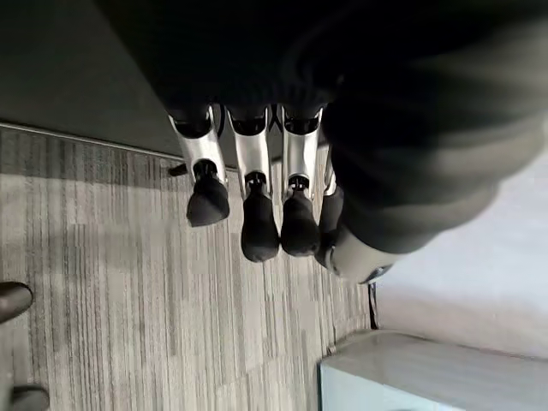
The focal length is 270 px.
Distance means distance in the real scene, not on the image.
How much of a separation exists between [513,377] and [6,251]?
145.6 centimetres

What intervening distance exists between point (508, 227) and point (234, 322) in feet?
3.769

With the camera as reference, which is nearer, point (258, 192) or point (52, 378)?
point (258, 192)

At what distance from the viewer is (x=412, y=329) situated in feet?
4.311

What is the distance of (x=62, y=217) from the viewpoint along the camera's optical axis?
526 millimetres

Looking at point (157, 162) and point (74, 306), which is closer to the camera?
point (74, 306)

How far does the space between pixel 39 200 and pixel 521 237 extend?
153.4 cm

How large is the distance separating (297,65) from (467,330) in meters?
1.472

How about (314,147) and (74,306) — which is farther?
(74,306)

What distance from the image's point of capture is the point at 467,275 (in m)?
1.185

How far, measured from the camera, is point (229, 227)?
2.714 feet

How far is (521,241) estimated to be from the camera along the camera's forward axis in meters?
1.078

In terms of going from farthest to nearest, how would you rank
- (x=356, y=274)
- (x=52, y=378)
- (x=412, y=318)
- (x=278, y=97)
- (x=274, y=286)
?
(x=412, y=318) > (x=274, y=286) > (x=52, y=378) > (x=356, y=274) > (x=278, y=97)

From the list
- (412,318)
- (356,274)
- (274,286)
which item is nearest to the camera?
(356,274)

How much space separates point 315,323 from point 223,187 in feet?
3.535

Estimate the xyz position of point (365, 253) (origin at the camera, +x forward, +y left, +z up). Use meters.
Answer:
(0.100, -0.031, -0.012)

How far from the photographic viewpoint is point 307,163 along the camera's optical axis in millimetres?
130

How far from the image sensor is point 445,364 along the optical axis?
40.64 inches

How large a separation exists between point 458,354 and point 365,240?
53.54 inches

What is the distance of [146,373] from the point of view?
2.008 feet

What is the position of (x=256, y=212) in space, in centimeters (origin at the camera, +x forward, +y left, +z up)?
(13.2, 1.2, 0.5)

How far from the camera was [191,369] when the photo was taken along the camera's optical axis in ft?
2.271

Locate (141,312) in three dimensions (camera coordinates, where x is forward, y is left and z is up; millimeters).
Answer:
(609, 317, -203)
